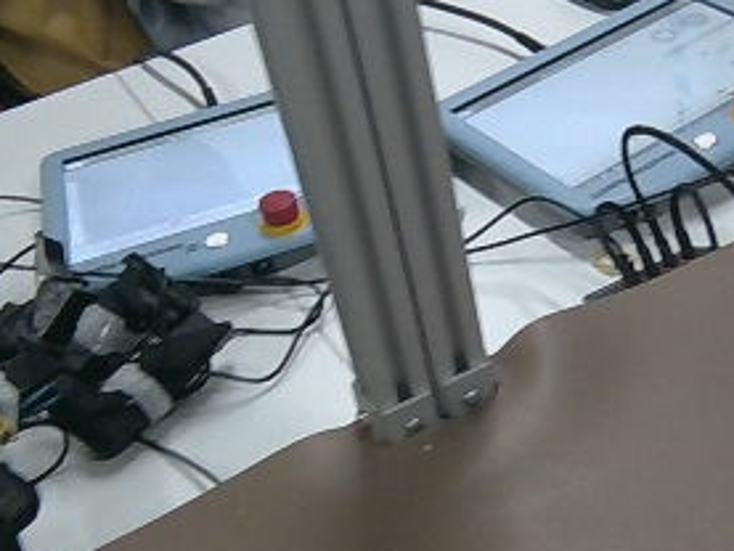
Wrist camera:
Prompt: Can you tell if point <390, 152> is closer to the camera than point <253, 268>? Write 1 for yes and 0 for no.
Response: 1

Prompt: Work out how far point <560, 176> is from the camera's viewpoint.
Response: Around 89.9 cm.

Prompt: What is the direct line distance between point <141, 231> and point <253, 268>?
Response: Around 9.7 cm, point to point.

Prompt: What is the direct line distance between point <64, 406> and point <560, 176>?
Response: Straight line: 37.9 cm.

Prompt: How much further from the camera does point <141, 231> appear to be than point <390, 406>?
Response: 35.1 cm farther.

